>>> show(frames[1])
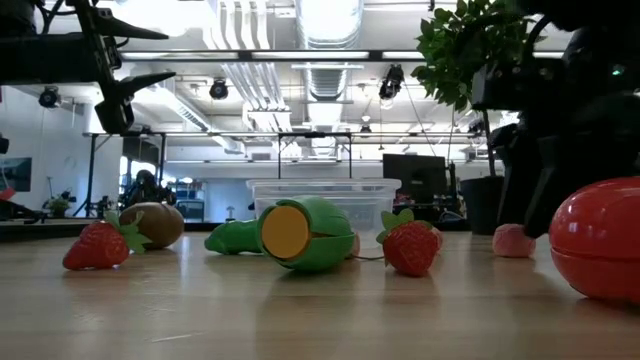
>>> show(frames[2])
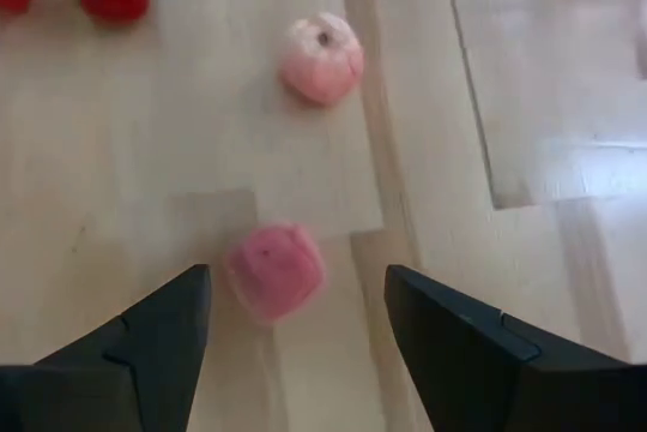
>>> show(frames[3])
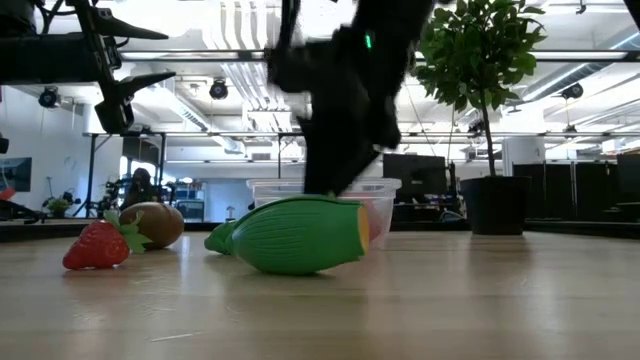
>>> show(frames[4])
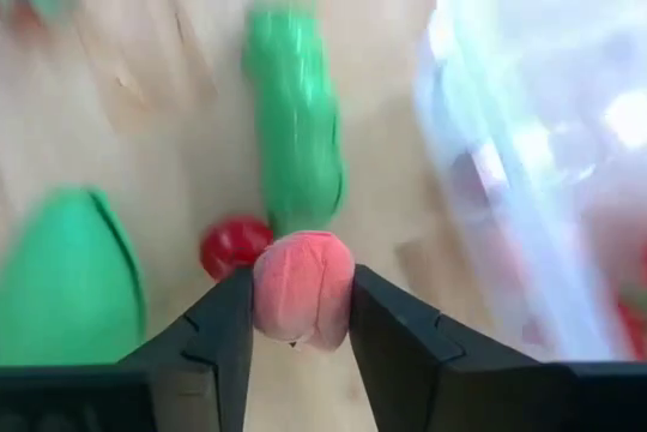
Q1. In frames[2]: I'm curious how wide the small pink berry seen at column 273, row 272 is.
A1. In reality, the small pink berry seen at column 273, row 272 is 2.8 centimeters wide.

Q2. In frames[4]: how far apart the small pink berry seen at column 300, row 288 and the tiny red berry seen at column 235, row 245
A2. The direct distance between the small pink berry seen at column 300, row 288 and the tiny red berry seen at column 235, row 245 works out to 4.6 centimeters.

